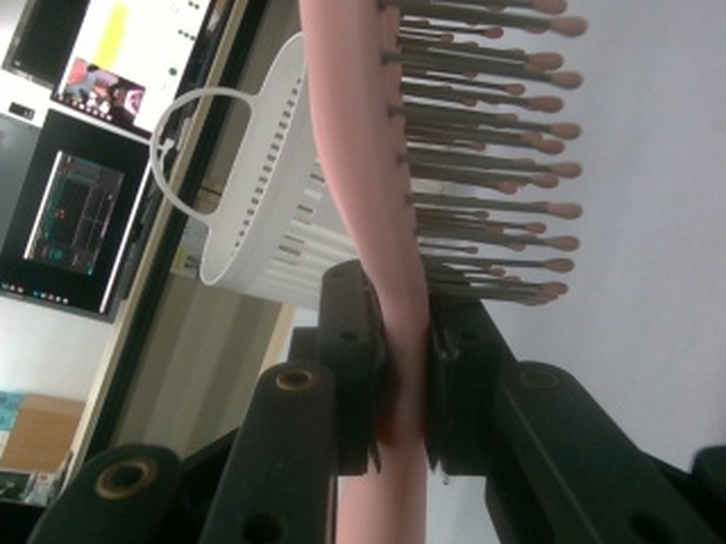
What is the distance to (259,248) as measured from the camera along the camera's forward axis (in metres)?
0.25

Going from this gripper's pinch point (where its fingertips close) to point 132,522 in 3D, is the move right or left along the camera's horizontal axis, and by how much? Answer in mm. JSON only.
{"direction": "left", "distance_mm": 29}

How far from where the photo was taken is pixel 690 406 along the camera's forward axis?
14.4 centimetres

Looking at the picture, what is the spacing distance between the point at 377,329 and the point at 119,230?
1768 millimetres

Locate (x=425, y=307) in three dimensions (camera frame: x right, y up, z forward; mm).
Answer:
(10, -6, 84)

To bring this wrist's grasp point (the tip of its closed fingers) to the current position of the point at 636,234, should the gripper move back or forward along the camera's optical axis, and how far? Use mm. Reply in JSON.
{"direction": "forward", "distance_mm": 62}

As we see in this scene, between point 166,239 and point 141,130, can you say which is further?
point 141,130

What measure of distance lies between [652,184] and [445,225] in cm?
12.9

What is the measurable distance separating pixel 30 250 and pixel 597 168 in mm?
1765

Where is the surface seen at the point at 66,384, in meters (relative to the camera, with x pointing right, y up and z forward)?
(-2.299, -0.871, 3.710)

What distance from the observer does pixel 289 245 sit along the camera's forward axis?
25.2cm

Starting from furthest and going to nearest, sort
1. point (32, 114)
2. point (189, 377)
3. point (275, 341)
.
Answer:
point (32, 114) → point (189, 377) → point (275, 341)

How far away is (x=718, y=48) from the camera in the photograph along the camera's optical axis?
0.17 m

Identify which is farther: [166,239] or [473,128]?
[166,239]

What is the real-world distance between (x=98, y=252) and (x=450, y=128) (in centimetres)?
178.5

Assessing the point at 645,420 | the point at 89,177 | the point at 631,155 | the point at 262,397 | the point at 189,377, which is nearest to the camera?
the point at 262,397

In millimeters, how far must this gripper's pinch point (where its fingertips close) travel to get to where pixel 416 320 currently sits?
31

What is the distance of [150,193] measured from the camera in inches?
65.41

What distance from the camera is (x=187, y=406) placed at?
145.7 cm

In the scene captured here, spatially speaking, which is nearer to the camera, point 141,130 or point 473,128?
point 473,128

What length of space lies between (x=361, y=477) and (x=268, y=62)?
154.7 centimetres

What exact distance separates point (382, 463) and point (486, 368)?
0.085 feet

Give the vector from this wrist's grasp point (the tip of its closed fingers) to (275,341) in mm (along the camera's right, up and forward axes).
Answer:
(-97, -65, 397)

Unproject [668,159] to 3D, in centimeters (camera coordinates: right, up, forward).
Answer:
(10.6, 3.9, 17.4)

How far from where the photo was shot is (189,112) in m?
1.60

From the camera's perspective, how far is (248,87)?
4.748 feet

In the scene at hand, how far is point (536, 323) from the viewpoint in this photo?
20.1 centimetres
